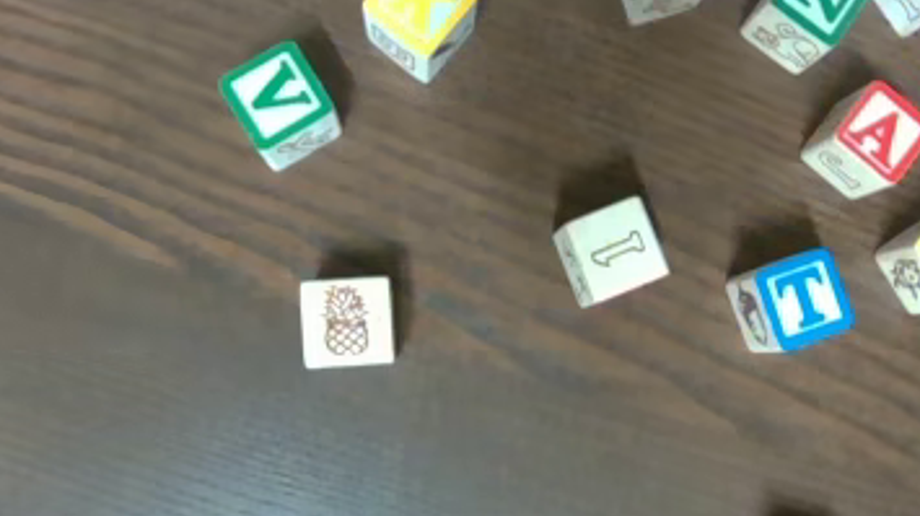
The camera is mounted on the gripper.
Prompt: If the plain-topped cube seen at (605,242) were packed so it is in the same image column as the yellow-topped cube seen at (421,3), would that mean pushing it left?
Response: yes

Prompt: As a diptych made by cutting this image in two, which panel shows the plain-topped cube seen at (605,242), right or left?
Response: right

